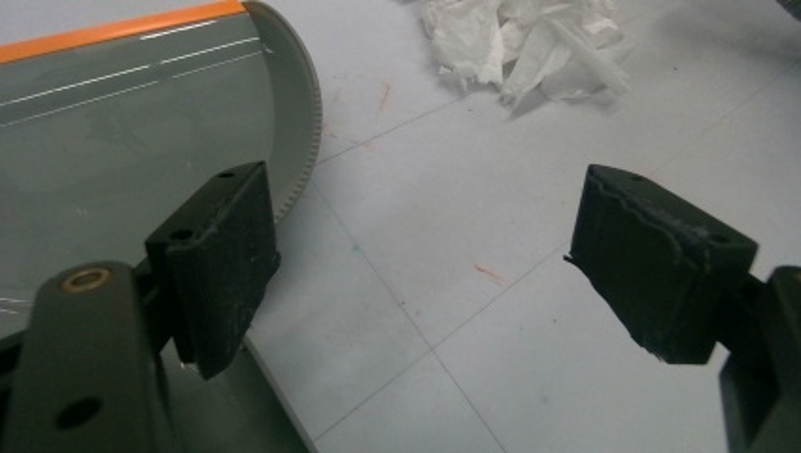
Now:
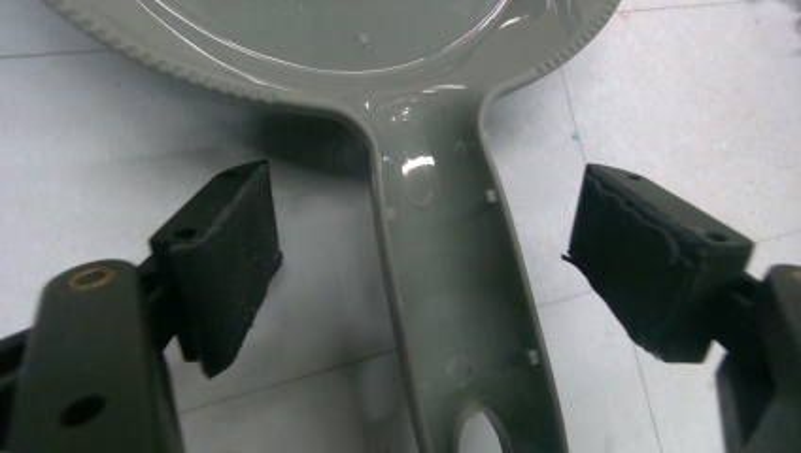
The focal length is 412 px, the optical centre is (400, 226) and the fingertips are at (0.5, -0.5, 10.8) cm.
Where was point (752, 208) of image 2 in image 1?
[521, 241]
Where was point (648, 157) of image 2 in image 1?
[423, 240]
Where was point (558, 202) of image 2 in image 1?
[358, 306]
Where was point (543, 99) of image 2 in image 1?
[318, 230]
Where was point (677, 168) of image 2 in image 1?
[450, 238]
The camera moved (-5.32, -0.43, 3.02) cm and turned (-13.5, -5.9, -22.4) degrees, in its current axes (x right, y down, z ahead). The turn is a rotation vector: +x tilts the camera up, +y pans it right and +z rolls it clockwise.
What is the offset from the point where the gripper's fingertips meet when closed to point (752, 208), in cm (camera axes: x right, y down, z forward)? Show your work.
Match in image 1: (521, 241)
Lens distortion: small
With the camera's turn undone = (521, 241) rotated by (13.5, 5.9, 22.4) degrees = (572, 200)
Parallax in x = 572 - 752 = -180 px
Pixels from centre = 572 - 400 = 172 px
Depth = (focal length · move right - pixels from centre · move ahead) / parallax = (412 · (-5.32) - 172 · 3.02) / (-180) = (-2191.84 - 519.44) / (-180) = -2711.28 / (-180) = 15.1 cm
Right of the camera ≈ 13.1 cm
Down from the camera ≈ -0.7 cm
Offset = (right, down, depth) - fingertips = (13.1, -0.7, 15.1) - (0.5, -0.5, 10.8) = (12.6, -0.2, 4.3) cm
Is that point where the fingertips would close? no
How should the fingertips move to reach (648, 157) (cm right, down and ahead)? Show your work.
Match in image 1: (423, 240)
Lens distortion: small
With the camera's turn undone = (423, 240) rotated by (13.5, 5.9, 22.4) degrees = (478, 160)
Parallax in x = 478 - 648 = -170 px
Pixels from centre = 478 - 400 = 78 px
Depth = (focal length · move right - pixels from centre · move ahead) / parallax = (412 · (-5.32) - 78 · 3.02) / (-170) = (-2191.84 - 235.56) / (-170) = -2427.4 / (-170) = 14.3 cm
Right of the camera = (x - centre x) · depth / focal length = (648 - 400) · 14.3 / 412 = 8.6 cm
Down from the camera = (y - centre y) · depth / focal length = (157 - 226) · 14.3 / 412 = -2.4 cm
Offset = (right, down, depth) - fingertips = (8.6, -2.4, 14.3) - (0.5, -0.5, 10.8) = (8.1, -1.9, 3.5) cm
Is that point where the fingertips would close? no
